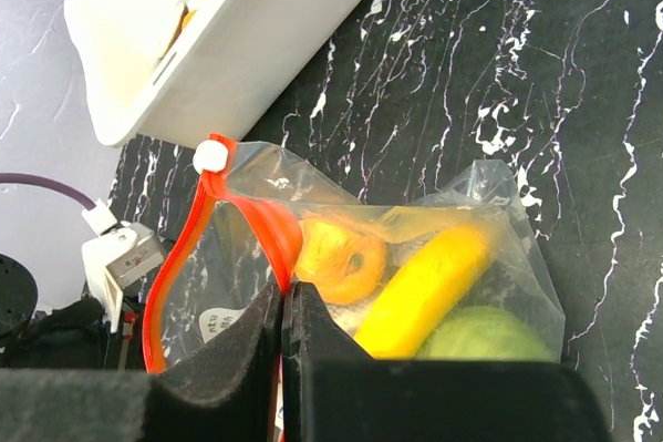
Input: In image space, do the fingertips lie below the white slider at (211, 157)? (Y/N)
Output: Y
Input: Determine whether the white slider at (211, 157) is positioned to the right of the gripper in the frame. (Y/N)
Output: N
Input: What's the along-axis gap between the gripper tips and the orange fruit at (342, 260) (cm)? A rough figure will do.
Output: 8 centimetres
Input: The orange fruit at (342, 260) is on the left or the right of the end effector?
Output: right
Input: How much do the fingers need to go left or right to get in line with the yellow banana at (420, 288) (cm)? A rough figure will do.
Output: right 7 centimetres
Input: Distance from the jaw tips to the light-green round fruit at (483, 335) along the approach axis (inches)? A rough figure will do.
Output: 2 inches
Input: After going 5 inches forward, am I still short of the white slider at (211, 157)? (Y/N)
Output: N
